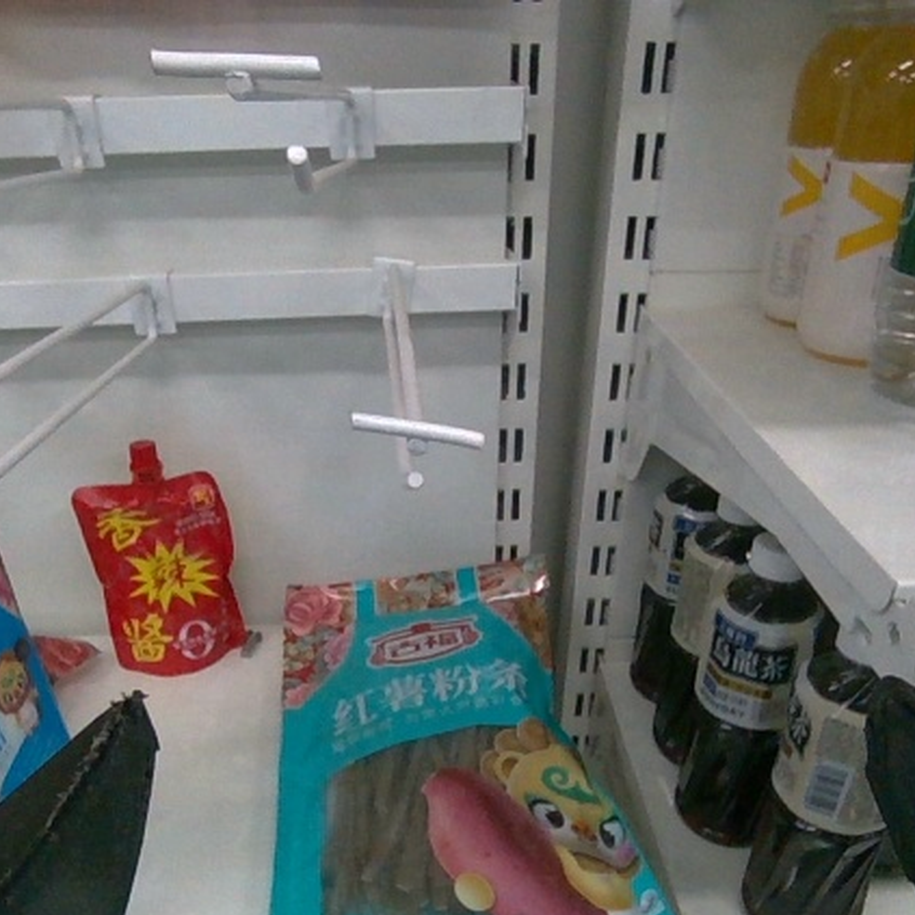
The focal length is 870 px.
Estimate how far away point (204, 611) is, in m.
0.62
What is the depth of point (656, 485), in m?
0.65
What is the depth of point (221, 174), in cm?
51.5
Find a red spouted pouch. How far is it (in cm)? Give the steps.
Position in the image: (158, 535)
Edge pixels: (97, 576), (233, 537)
Size in the image = sqrt((233 - 97)^2 + (576 - 537)^2) = 141 px
Physical size ≈ 9.4 cm
Distance from the camera = focal length * physical size / size in the image = 870 * 9.4 / 141 = 58.0 cm
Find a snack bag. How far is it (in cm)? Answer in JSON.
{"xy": [461, 881], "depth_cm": 41.7}
